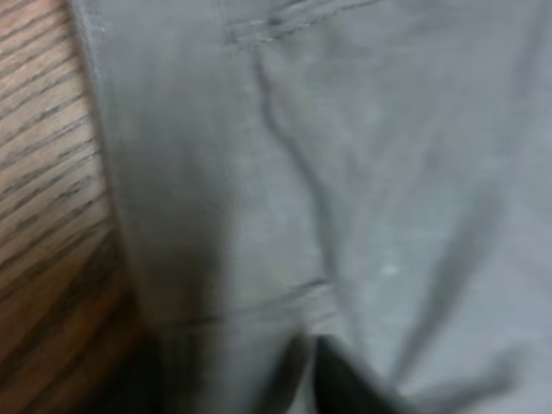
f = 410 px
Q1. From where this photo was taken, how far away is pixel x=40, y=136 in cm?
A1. 9.4 cm

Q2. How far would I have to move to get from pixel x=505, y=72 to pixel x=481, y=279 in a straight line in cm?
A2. 7.2 cm

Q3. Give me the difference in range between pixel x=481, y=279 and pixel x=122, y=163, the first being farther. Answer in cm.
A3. 3.4 cm

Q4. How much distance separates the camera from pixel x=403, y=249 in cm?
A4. 12.6 cm

